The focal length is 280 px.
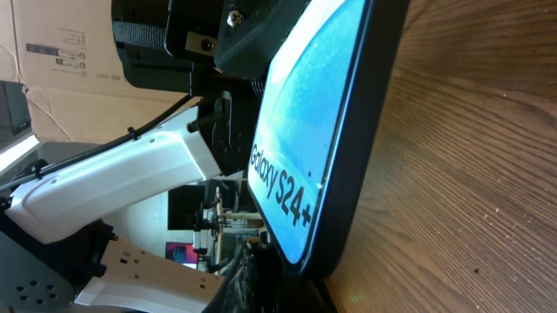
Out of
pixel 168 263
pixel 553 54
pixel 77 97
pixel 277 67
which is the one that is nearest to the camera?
pixel 277 67

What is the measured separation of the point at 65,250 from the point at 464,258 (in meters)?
0.367

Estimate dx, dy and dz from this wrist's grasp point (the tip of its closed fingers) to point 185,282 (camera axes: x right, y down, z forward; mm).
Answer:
(-115, 129, 266)

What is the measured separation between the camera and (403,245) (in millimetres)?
301

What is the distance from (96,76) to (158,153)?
0.669 m

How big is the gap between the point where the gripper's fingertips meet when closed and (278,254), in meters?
0.021

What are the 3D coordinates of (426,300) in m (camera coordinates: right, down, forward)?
(0.144, 0.139, 0.266)

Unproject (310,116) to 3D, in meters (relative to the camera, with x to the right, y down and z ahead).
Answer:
(0.008, -0.009, 0.068)

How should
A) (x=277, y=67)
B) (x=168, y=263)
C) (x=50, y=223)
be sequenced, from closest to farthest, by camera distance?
(x=277, y=67) → (x=50, y=223) → (x=168, y=263)

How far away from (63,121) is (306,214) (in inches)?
37.00

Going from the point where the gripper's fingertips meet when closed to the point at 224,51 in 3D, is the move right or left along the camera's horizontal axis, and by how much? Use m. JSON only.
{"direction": "left", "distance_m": 0.021}

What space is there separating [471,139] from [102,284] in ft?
1.263

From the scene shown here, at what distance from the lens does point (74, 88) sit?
0.747m

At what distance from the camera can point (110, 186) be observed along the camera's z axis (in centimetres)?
24.8

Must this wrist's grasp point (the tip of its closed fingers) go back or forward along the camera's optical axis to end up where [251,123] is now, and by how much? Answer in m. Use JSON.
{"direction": "forward", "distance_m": 0.139}

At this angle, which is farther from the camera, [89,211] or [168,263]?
[168,263]

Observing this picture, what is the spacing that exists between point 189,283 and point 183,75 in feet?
0.892

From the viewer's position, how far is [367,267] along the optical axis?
359 mm

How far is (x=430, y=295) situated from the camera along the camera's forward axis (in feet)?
0.861

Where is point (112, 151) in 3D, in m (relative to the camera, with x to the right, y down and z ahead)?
(-0.144, -0.003, 0.247)

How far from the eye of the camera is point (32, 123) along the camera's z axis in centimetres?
76.2

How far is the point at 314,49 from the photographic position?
0.235 feet

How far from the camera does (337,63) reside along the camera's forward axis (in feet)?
0.190

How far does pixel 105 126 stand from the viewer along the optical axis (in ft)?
2.663

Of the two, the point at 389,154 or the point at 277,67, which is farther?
the point at 389,154

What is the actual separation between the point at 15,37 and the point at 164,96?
0.354 meters

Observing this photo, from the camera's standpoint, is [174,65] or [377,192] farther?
[377,192]
